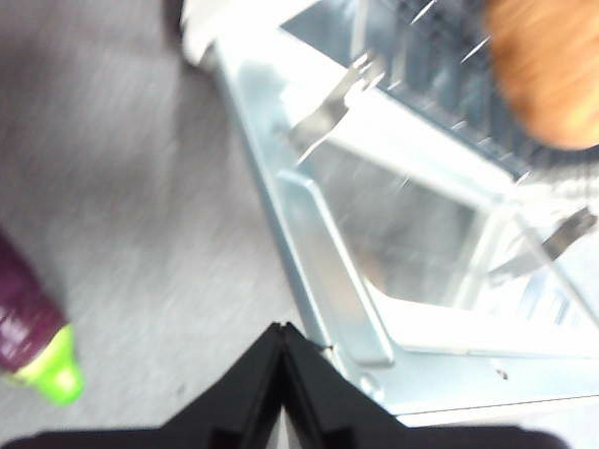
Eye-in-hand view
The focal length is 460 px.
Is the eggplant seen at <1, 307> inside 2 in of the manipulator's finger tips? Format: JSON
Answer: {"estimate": false}
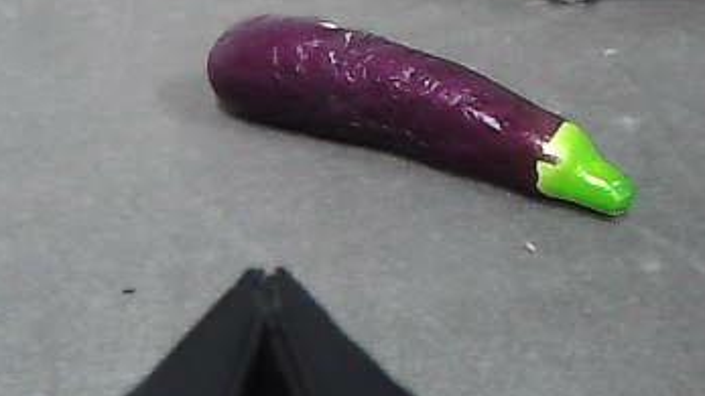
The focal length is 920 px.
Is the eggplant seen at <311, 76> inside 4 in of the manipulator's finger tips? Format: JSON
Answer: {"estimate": false}
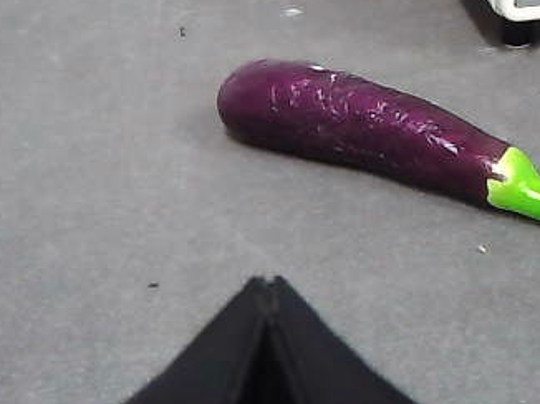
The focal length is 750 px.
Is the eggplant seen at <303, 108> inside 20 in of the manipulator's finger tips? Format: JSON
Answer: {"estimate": true}
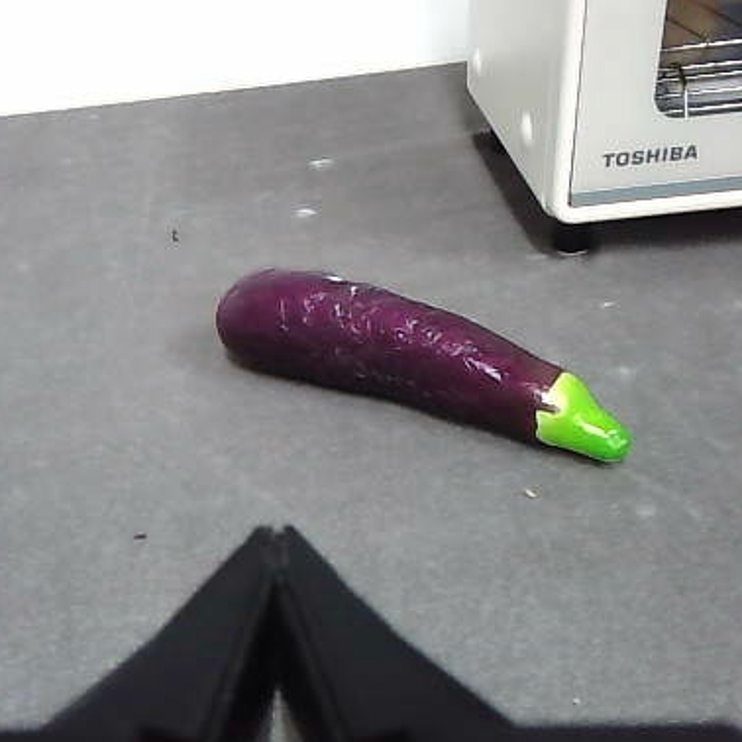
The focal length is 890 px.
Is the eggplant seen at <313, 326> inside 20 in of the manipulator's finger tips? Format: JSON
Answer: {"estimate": true}
